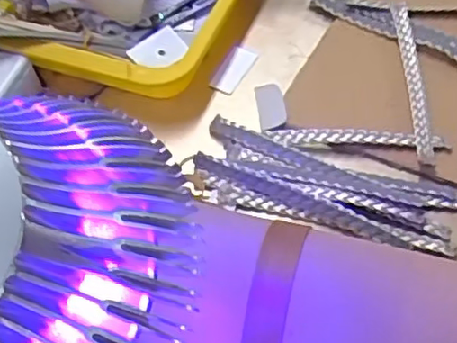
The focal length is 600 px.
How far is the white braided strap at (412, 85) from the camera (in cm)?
49.8
